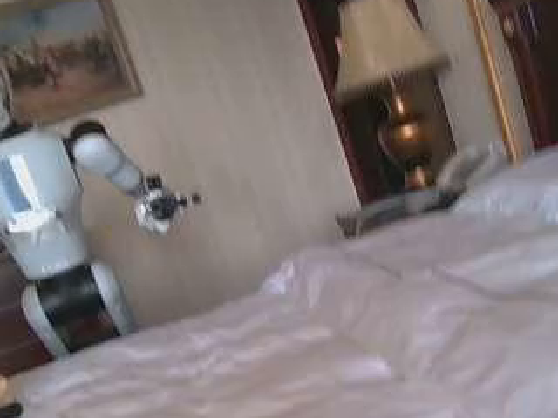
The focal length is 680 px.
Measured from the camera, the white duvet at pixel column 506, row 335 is 0.78 m away.
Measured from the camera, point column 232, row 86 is 3.75 m away.
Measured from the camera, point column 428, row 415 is 0.76 m away.
